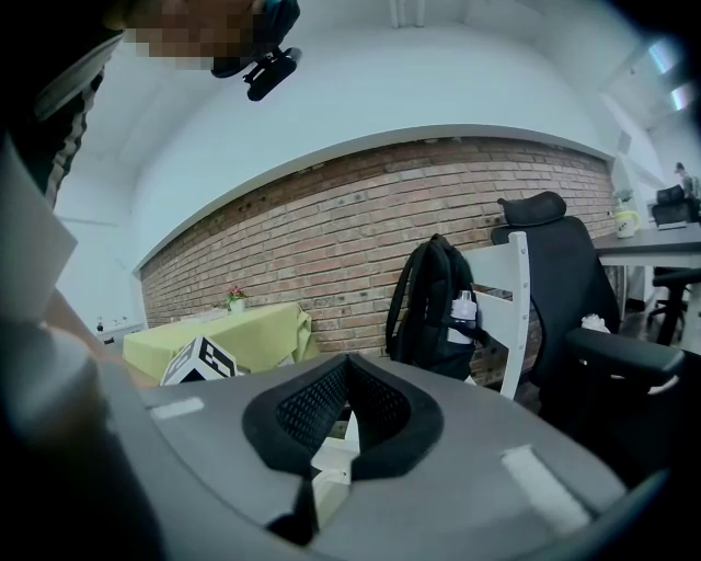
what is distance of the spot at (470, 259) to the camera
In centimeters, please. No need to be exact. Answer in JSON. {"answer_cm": 42}
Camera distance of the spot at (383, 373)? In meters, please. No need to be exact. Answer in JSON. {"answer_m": 0.08}
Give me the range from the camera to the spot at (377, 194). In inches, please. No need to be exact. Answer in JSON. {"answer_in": 29}
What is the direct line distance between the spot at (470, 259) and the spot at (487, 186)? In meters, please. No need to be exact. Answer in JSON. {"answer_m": 0.55}
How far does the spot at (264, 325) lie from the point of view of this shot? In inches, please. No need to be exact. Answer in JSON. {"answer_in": 22}
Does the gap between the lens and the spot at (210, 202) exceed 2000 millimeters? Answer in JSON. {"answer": false}
